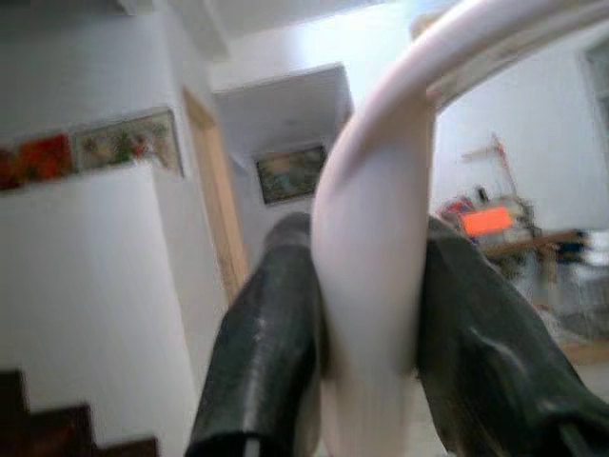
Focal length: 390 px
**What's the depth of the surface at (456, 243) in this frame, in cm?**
~6.9 centimetres.

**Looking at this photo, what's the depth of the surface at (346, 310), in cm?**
~6.8 centimetres.

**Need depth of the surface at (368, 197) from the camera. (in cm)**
~6.2 centimetres.

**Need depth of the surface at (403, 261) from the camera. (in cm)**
~6.5 centimetres.

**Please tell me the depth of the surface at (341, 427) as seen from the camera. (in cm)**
~8.2 centimetres.

